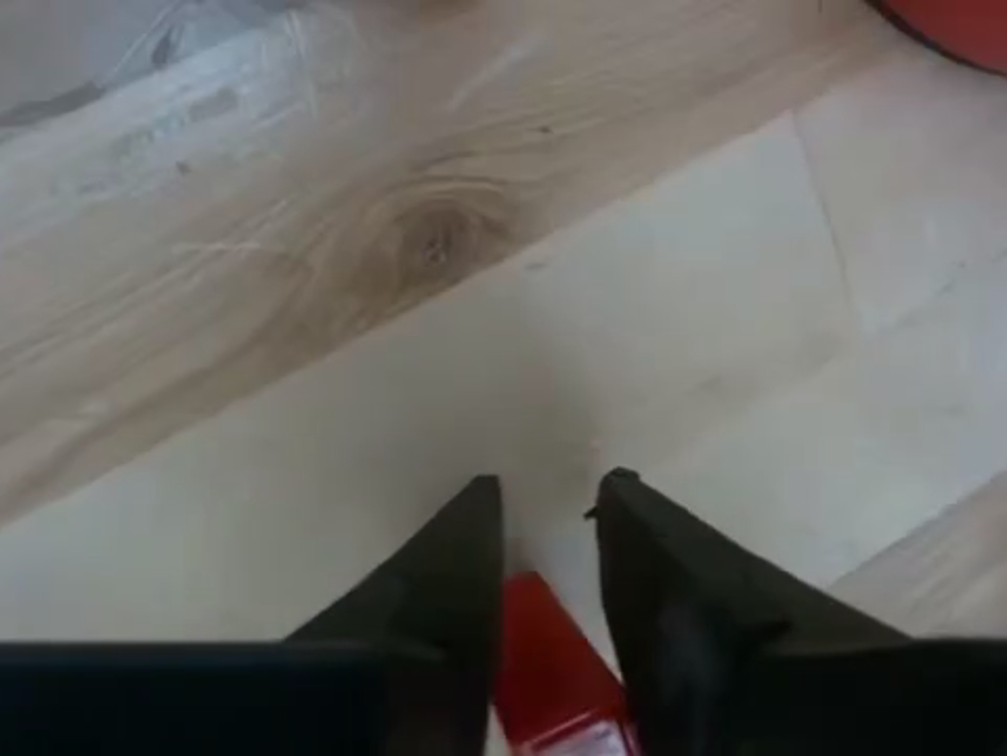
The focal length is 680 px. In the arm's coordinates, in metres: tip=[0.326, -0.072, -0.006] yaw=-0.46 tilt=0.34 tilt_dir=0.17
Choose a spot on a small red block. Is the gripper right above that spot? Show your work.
Small red block: at (554, 677)
Spot straight below the gripper: (537, 488)
Offset right in the image ~ -0.006 m (as if seen from straight overhead; perspective puts the point's pixel right of the landing spot)
Offset up in the image ~ -0.019 m
Image right, in the arm's axes = (cos(yaw), sin(yaw)) = (cos(-0.46), sin(-0.46)) = (0.896, -0.444)
Image up, in the arm's axes = (-sin(yaw), cos(yaw)) = (0.444, 0.896)
Move = offset right * image right + offset up * image up = -0.006 * (0.896, -0.444) + (-0.019) * (0.444, 0.896) = (-0.014, -0.014) m
Goal = tip + move = (0.326, -0.072) + (-0.014, -0.014) = (0.312, -0.086) m
Distance to move = sqrt((-0.014)**2 + (-0.014)**2) = 0.01980 m
Lined up (within 0.02 m)? 0.01980 < 0.02, so yes
